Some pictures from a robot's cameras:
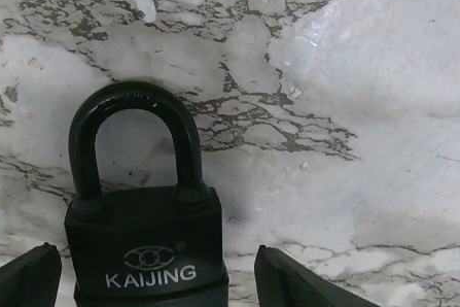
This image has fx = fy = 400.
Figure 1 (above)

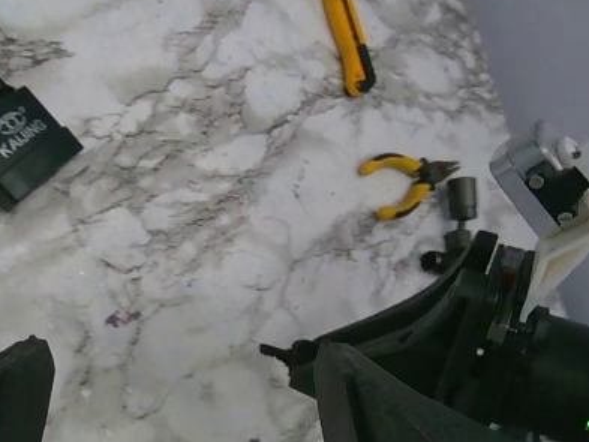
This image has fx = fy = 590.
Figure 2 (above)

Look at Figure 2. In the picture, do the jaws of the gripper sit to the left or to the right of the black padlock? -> right
